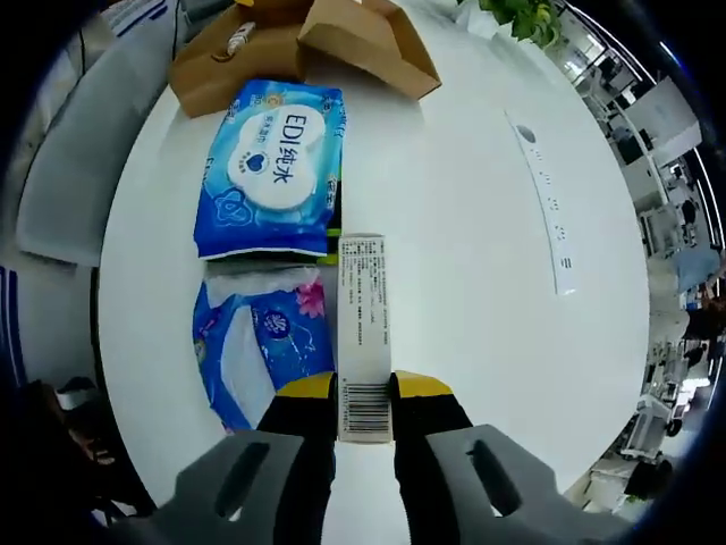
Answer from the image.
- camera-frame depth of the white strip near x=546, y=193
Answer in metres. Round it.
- Maybe 0.25 metres.
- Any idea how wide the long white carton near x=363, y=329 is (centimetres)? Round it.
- Close to 3 centimetres.
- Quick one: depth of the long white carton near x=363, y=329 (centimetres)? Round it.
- Approximately 12 centimetres.
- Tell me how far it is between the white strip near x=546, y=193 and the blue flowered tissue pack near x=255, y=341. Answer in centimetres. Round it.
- The distance is about 37 centimetres.
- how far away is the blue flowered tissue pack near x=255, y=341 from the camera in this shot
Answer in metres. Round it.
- Approximately 0.13 metres.
